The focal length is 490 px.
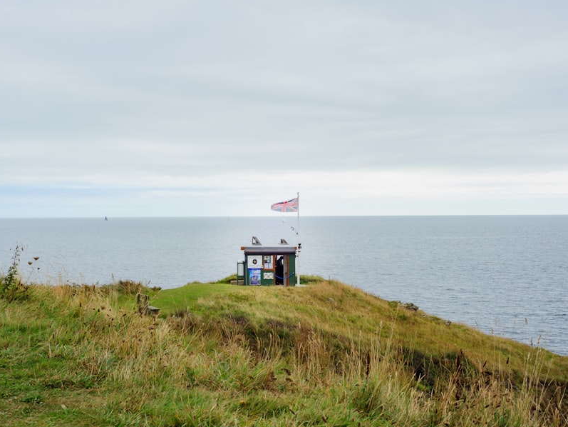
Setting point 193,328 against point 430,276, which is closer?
point 193,328

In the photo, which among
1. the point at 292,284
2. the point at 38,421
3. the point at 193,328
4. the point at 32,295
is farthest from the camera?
the point at 292,284

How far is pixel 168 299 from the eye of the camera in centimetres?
1923

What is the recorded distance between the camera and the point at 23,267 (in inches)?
2728

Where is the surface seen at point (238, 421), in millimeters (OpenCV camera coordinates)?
(-490, 2227, 5217)

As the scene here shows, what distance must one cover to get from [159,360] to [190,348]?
7.28 feet

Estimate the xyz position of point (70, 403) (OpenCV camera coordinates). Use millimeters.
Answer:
(-2488, 2221, 5630)

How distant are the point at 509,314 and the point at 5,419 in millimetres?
47232

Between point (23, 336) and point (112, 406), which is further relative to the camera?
point (23, 336)

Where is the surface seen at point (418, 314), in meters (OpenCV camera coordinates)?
(8.18, 6.15, 29.97)

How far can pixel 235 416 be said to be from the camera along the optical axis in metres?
5.29

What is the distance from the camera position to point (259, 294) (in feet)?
76.2

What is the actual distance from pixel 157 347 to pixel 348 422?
143 inches

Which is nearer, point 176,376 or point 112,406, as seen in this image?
point 112,406

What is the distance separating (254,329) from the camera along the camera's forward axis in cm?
1793

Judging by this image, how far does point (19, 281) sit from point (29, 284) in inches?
19.5

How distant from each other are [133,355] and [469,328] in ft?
85.9

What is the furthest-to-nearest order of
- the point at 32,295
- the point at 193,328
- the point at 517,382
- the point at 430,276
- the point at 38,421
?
the point at 430,276
the point at 517,382
the point at 193,328
the point at 32,295
the point at 38,421

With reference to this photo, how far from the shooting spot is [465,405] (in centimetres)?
614

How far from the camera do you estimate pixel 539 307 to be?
1937 inches

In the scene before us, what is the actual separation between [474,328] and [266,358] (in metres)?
25.5

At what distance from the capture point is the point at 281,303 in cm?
2236

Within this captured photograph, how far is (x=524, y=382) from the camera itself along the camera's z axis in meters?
6.50
